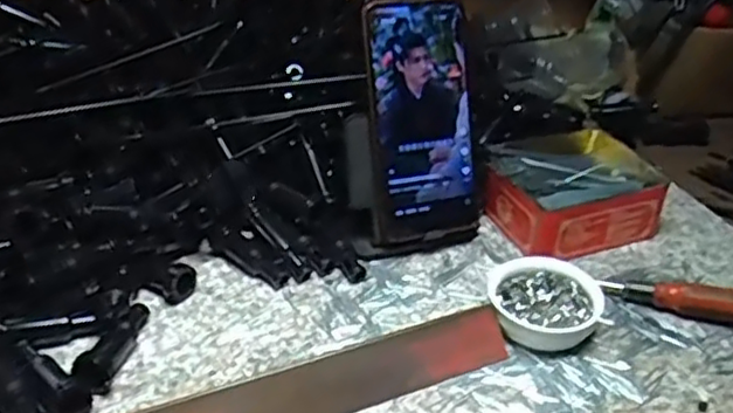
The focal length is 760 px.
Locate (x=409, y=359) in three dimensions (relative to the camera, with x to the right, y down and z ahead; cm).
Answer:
(2.6, 9.2, 45.6)

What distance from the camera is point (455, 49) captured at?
550 millimetres

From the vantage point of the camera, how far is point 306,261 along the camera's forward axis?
54.4 centimetres

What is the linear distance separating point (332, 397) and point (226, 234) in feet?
0.54

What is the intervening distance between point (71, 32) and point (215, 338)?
0.30 meters

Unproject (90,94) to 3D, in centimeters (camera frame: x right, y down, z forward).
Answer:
(-20.9, -8.5, 58.8)

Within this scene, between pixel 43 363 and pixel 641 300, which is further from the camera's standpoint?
pixel 641 300

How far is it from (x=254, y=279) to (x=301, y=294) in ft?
0.12

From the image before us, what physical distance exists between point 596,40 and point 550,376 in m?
0.49

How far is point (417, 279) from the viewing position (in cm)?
54.7

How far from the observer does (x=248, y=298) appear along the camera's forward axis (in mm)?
523

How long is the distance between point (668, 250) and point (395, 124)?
239 millimetres

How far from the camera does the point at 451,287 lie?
0.54 m

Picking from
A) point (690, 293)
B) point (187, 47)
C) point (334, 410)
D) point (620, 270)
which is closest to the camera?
point (334, 410)

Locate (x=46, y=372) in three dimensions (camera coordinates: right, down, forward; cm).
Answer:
(-18.2, 9.4, 44.0)

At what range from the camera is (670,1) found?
781mm

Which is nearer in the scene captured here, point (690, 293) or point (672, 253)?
point (690, 293)

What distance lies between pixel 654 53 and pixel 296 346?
0.53 metres

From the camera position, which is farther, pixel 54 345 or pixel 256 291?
pixel 256 291

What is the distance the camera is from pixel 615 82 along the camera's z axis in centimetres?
83.0

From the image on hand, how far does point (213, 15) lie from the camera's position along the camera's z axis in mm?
681

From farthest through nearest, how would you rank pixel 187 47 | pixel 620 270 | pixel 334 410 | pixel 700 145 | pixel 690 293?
pixel 700 145 > pixel 187 47 > pixel 620 270 > pixel 690 293 > pixel 334 410

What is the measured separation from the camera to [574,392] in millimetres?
458
